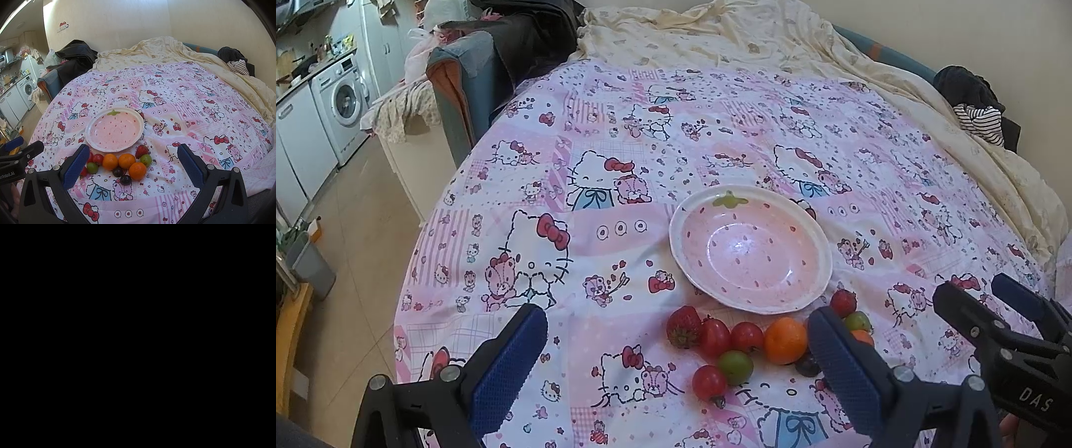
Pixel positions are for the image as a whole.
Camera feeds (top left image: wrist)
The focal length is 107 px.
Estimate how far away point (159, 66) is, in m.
0.804
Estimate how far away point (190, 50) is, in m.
0.960
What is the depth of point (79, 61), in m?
0.988
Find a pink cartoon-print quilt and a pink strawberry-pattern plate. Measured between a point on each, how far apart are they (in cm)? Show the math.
Pink cartoon-print quilt: pixel (189, 107), depth ≈ 36.5 cm
Pink strawberry-pattern plate: pixel (115, 132), depth ≈ 35.5 cm
Difference in the image plane ≈ 29.2 cm
Depth difference = 36.5 - 35.5 = 1.0 cm
Distance = sqrt(difference in the image plane^2 + depth difference^2) = sqrt(29.2^2 + 1.0^2) = 29.2 cm
